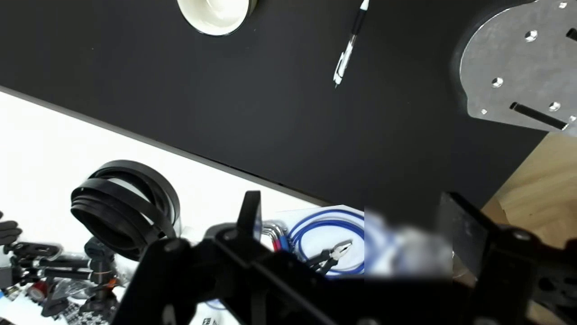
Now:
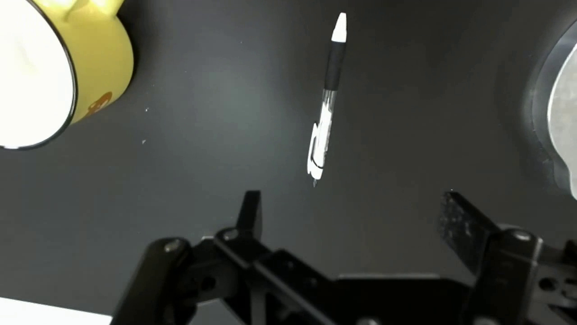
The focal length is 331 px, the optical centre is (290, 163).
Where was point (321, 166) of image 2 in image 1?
[341, 76]
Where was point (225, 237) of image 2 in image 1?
on the gripper
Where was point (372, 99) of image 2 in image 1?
[374, 43]
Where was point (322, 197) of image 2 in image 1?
[337, 96]
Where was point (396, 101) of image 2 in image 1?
[387, 46]
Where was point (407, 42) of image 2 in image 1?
[397, 15]
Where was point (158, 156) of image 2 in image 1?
[254, 56]
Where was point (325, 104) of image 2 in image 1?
[350, 41]
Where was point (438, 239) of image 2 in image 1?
[396, 133]
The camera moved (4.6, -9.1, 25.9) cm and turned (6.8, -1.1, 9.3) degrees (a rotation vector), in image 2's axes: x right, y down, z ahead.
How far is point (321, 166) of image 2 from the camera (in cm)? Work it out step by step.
Same point in image 1: (341, 76)
Lens distortion: small
Without the rotation = (341, 76) rotated by (-6.8, 1.1, -9.3) degrees = (335, 109)
Parallax in y = 109 − 166 = -57 px
Pixels from centre = 109 − 163 = -54 px
Depth = (focal length × move down − pixels from centre × move ahead) ÷ parallax = (331 × (-9.1) − (-54) × 25.9) ÷ (-57) = (-3012.1 − (-1398.6)) ÷ (-57) = -1613.5 ÷ (-57) = 28.3 cm
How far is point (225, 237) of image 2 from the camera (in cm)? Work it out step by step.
Same point in image 1: it moves with the camera, so can't triangulate
Depth by eye ≈ 11.3 cm
